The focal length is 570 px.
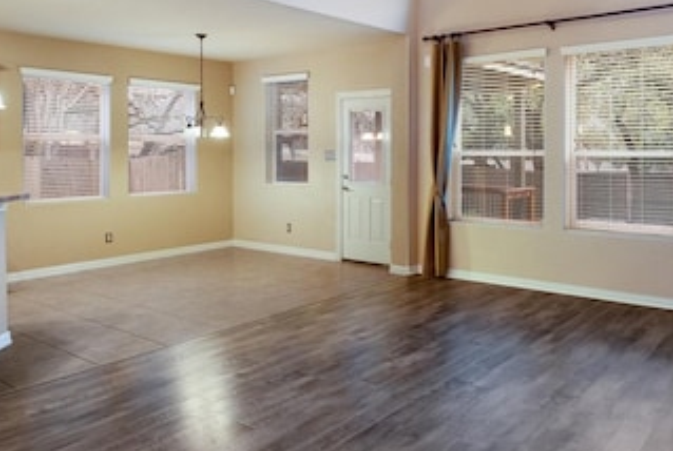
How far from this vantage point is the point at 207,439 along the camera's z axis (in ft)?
10.8

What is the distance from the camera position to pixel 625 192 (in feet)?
16.3

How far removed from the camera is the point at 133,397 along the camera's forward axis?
3.93 metres

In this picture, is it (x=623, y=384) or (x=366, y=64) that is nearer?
(x=623, y=384)

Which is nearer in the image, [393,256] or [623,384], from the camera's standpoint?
[623,384]

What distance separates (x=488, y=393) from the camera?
11.4ft

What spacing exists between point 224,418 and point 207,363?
0.93m

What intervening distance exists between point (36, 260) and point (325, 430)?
17.7ft

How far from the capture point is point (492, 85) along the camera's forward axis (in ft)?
19.2

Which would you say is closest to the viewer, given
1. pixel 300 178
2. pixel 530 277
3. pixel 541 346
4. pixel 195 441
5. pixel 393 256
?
pixel 195 441

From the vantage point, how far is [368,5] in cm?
590

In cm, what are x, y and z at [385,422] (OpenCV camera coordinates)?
(30, 103, 326)

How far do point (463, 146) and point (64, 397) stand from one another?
4.14 meters

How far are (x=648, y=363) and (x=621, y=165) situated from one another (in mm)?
2065

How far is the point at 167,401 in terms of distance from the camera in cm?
382

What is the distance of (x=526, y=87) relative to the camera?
5.56 m

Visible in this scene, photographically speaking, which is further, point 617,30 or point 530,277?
point 530,277

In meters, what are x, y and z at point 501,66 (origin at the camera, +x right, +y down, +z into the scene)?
(1.76, -1.70, 5.75)

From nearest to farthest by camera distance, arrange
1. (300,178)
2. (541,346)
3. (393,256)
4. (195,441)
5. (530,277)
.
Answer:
1. (195,441)
2. (541,346)
3. (530,277)
4. (393,256)
5. (300,178)

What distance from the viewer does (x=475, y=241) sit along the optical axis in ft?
20.3

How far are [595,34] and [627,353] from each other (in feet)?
9.56

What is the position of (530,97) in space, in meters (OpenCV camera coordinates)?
(2.01, -1.31, 5.54)

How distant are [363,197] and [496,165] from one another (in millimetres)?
1973
